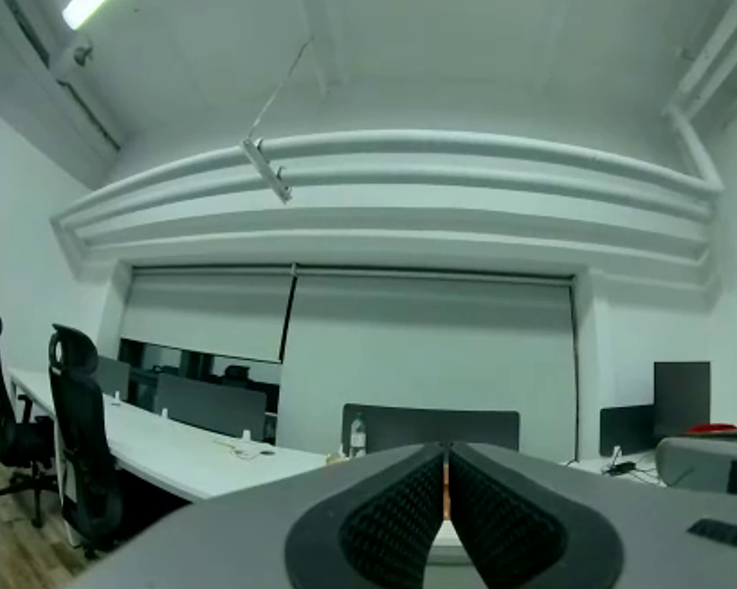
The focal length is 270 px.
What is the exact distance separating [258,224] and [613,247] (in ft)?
7.570

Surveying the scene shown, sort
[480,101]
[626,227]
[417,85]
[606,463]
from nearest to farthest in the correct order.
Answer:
[606,463] < [626,227] < [480,101] < [417,85]

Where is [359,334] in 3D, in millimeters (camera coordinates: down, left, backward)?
(238, 57, -1656)

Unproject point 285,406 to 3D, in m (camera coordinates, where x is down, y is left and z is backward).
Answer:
(0.673, 0.529, -1.637)

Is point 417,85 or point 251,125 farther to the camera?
point 251,125

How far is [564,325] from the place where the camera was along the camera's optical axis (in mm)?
1350

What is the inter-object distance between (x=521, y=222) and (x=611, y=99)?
5.181 ft

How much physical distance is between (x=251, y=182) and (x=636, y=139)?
106.87 inches

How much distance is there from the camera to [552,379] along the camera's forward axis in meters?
1.278

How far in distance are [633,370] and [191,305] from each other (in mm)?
3029

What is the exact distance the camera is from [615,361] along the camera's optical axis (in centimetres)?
105.9

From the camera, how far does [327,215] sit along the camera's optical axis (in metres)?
1.648

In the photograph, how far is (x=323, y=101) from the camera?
199.6 centimetres

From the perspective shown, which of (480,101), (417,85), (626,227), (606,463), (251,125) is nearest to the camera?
(606,463)

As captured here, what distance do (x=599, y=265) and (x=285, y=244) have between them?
1915 mm

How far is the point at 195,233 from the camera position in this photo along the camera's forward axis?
201.9 centimetres

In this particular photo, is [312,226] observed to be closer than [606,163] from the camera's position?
No

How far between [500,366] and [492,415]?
38.1 centimetres

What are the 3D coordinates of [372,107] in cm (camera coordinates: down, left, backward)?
(-139.3, 3.5, -185.6)

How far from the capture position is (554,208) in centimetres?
127.2

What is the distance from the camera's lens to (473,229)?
148.7cm

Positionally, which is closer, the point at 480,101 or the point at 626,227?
the point at 626,227

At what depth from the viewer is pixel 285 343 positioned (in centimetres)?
176.5
